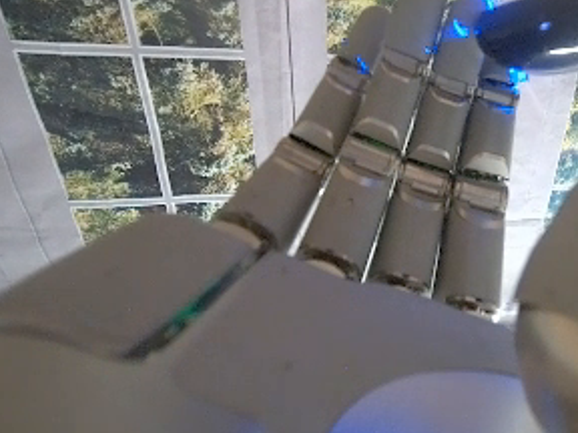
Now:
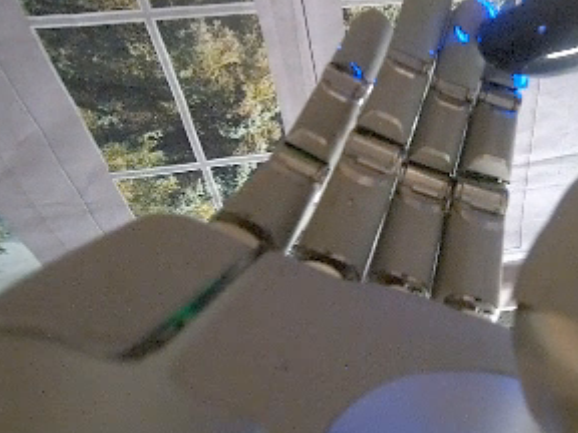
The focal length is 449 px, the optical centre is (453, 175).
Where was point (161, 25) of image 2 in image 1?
[147, 61]
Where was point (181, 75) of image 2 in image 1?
[160, 110]
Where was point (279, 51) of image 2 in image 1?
[262, 97]
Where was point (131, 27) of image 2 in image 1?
[117, 60]
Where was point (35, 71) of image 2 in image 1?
[8, 93]
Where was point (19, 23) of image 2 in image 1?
[2, 45]
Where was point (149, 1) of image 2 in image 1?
[139, 38]
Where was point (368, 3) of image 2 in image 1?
hidden
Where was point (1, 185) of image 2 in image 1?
out of view
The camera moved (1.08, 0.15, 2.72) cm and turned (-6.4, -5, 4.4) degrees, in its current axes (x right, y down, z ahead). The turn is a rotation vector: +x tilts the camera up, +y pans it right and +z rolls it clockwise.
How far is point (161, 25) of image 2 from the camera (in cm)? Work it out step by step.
Match in image 1: (147, 61)
Lens distortion: small, but non-square pixels can throw off triangulation
Estimated depth ~ 50.6 cm
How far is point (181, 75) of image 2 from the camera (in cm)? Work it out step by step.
Match in image 1: (160, 110)
Lens distortion: small, but non-square pixels can throw off triangulation
Estimated depth ~ 54.1 cm
